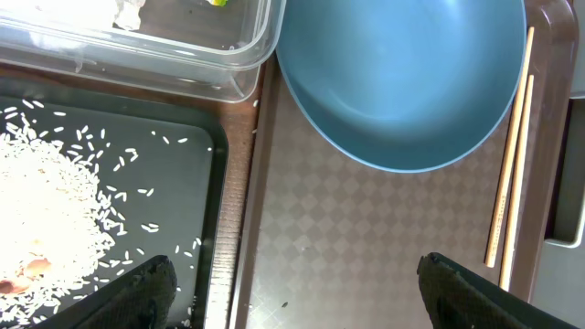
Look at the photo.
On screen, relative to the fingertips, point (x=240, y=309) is lower.
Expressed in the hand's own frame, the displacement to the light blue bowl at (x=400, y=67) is 9.4 cm right, 3.5 cm up and 20.3 cm forward.
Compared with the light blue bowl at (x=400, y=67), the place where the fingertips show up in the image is lower.
